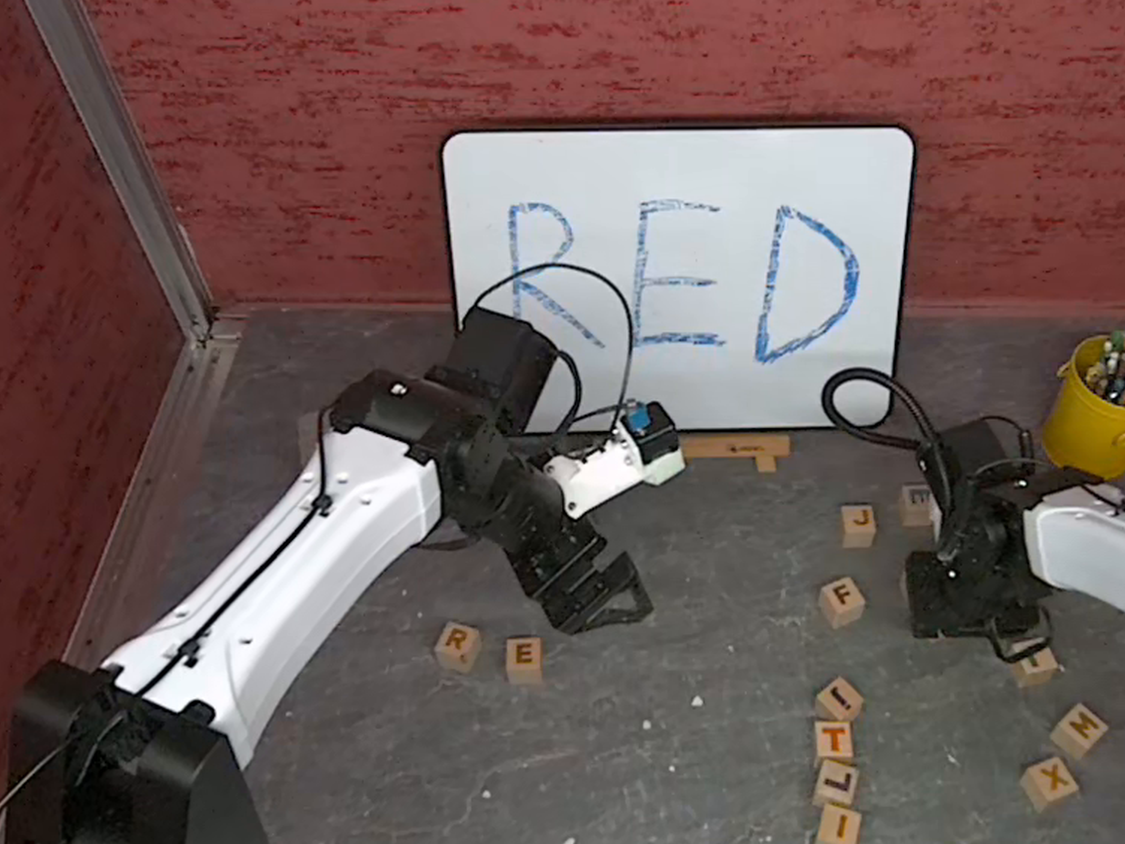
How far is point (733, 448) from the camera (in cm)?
104.7
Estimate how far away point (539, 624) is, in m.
0.98
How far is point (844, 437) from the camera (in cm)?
89.7
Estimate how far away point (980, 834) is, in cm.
87.1
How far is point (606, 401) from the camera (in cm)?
72.1
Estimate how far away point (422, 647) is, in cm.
96.4
